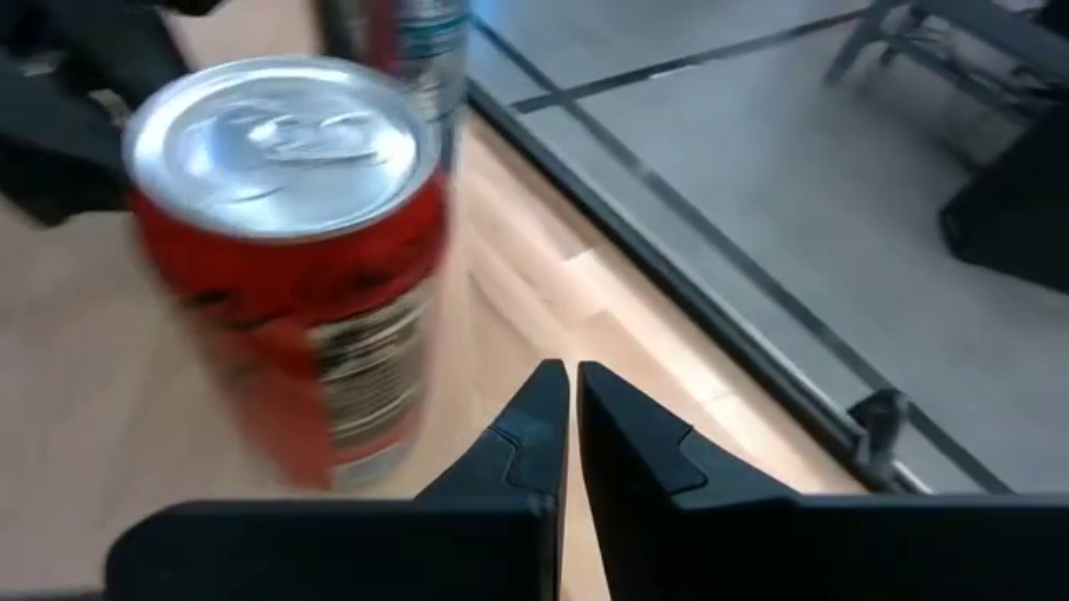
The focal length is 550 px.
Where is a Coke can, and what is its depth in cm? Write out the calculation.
Position in the image: (279, 147)
Edges: (192, 324), (443, 185)
Size in pixels = √((443 − 192)² + (324 − 185)²) = 287 px
Physical size ≈ 5.2 cm
Depth = focal length × physical size / size in pixels = 550 × 5.2 / 287 = 10.0 cm
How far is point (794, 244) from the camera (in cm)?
186.3
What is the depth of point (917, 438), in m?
1.461
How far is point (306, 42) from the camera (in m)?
0.336
